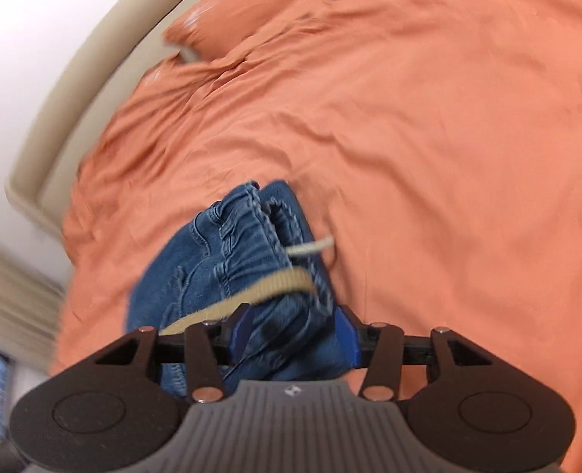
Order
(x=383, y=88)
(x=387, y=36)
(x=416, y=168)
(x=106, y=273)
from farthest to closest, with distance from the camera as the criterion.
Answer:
(x=106, y=273) > (x=387, y=36) > (x=383, y=88) > (x=416, y=168)

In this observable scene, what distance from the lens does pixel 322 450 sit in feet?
0.138

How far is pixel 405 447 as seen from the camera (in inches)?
1.57

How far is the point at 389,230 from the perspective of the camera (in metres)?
0.200

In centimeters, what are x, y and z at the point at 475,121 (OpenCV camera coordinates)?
(14.7, -9.3, 18.1)

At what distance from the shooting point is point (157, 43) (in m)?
0.915

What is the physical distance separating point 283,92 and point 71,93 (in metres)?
1.187

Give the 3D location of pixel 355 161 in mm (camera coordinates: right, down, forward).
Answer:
(57, -67, 247)

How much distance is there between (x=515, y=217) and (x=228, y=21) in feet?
3.412

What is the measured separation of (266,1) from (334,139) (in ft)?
2.855

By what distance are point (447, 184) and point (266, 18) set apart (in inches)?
36.76

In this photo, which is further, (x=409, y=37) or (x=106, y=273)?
(x=106, y=273)

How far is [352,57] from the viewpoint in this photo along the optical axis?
31.8 cm

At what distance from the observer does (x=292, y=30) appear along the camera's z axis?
550mm

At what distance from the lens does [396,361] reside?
69 mm

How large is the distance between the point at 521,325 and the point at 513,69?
20.8 centimetres

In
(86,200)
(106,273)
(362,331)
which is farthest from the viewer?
(86,200)

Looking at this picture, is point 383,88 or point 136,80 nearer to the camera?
point 383,88

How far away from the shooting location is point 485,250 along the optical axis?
14.8 centimetres

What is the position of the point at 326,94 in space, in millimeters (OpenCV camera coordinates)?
(41, -169, 310)

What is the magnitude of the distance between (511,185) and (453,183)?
0.147ft

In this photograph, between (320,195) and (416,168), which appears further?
(320,195)

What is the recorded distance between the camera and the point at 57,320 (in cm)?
127.1
